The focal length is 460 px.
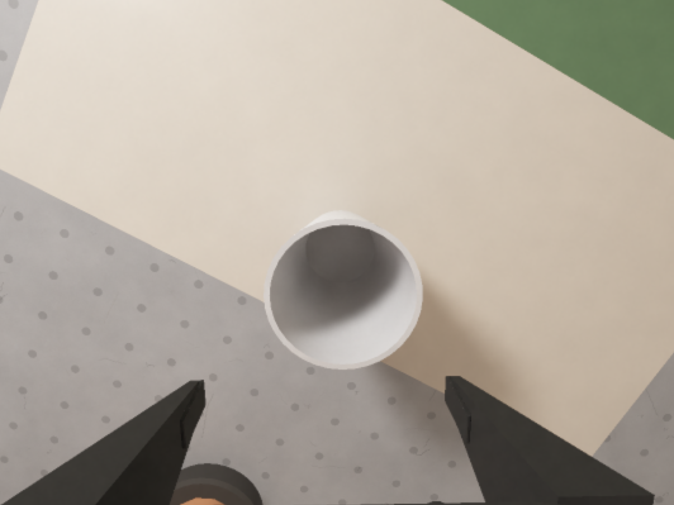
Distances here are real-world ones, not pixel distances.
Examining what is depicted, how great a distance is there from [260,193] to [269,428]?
193 mm

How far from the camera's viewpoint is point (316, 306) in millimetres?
295

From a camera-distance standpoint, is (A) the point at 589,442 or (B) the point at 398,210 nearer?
(B) the point at 398,210

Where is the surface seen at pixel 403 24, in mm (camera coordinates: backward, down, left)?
(-306, -151, -44)

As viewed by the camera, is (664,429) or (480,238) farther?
(664,429)

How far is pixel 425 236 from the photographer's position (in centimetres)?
34.0

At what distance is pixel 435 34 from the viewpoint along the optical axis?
1.010ft

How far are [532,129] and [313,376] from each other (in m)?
0.24

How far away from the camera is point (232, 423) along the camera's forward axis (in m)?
0.38

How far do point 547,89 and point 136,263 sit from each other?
12.57 inches

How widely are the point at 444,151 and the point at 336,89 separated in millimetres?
87

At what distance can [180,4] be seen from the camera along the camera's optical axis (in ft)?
0.99

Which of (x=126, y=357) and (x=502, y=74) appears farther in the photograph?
(x=126, y=357)

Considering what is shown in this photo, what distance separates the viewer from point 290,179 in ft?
1.08

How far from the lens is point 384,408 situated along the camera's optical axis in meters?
0.37

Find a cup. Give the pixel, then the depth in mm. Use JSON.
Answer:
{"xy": [342, 293], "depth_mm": 325}

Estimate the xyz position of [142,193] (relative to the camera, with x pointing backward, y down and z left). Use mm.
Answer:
(-331, -43, 142)

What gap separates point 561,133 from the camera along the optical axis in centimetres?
32.3
